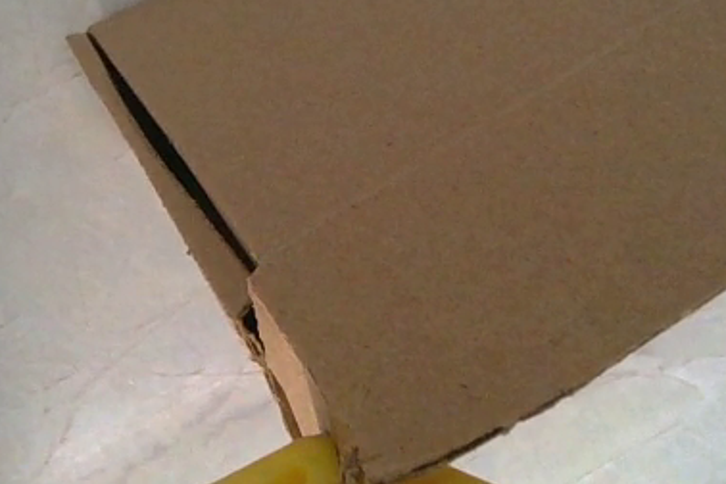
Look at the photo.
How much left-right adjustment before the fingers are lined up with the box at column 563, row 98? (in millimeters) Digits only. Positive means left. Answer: -34
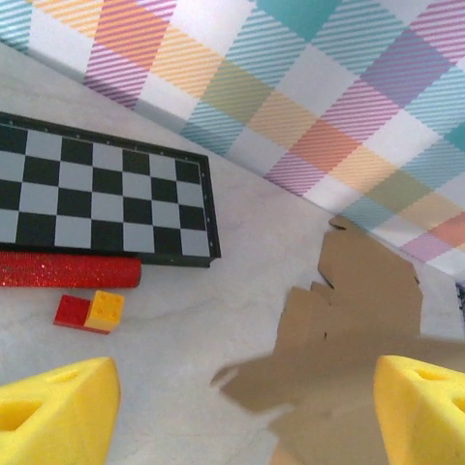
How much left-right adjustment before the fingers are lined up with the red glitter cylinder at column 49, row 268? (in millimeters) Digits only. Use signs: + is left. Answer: +218
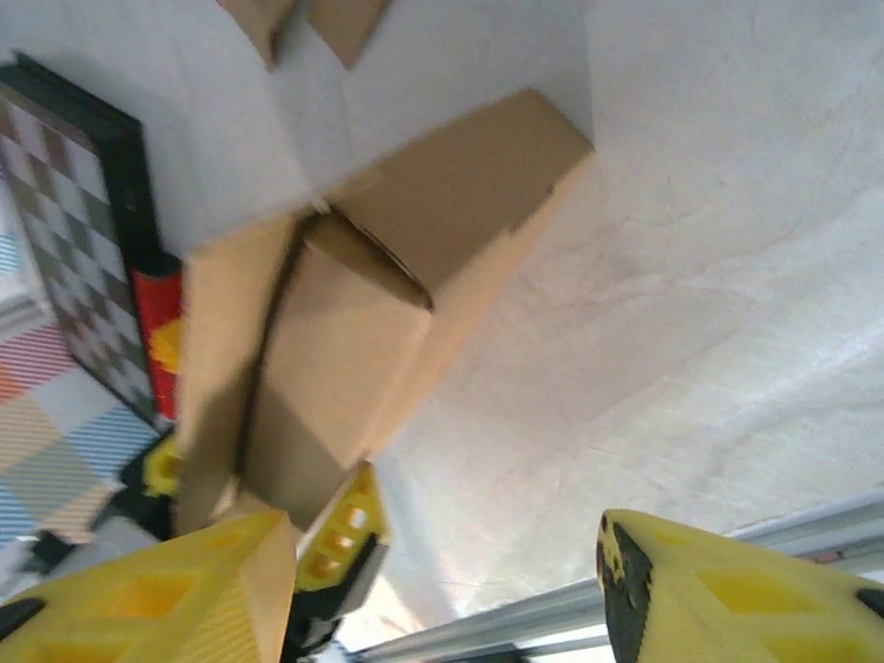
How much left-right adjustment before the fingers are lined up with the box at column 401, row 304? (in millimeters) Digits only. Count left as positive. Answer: +11
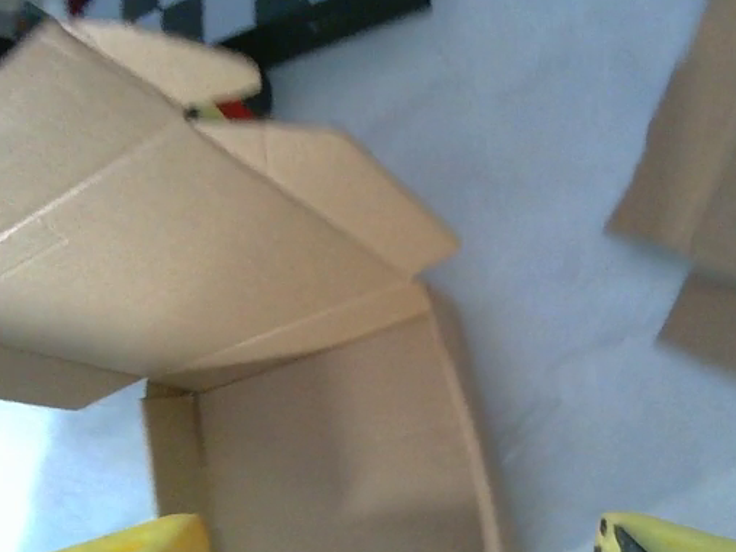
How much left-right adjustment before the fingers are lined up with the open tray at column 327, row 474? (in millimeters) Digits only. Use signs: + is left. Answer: +40
